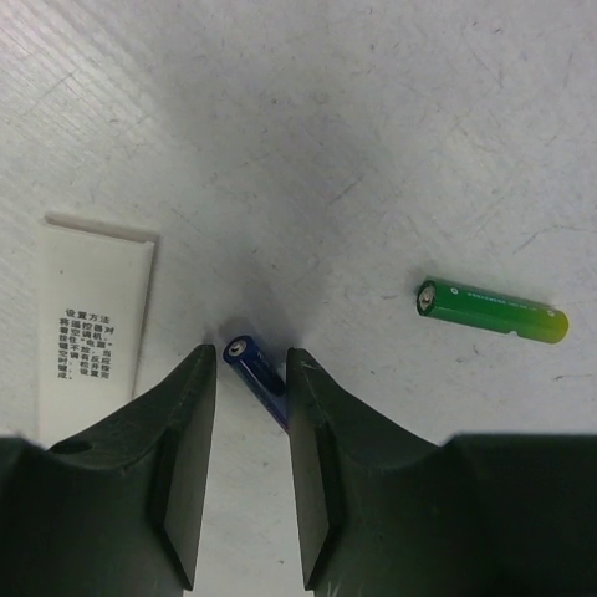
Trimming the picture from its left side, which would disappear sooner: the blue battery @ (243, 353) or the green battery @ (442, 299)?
the blue battery
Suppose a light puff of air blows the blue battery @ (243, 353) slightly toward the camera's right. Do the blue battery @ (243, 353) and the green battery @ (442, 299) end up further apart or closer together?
closer together
